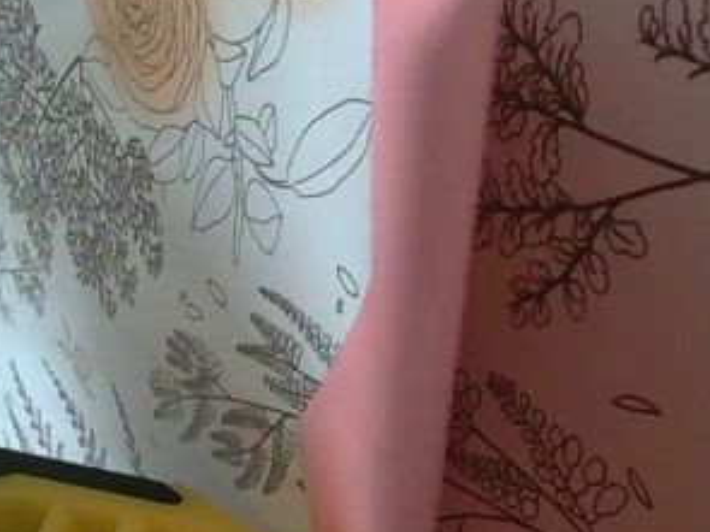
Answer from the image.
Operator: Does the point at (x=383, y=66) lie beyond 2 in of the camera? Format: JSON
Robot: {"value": true}
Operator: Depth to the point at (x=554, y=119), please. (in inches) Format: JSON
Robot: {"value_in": 3.3}
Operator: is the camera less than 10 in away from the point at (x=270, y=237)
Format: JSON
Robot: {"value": true}
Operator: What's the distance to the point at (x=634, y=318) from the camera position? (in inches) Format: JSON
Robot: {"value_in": 3.2}
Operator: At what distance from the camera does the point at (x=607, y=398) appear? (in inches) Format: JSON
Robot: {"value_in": 3.3}
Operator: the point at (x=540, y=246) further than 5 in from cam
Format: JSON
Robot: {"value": false}
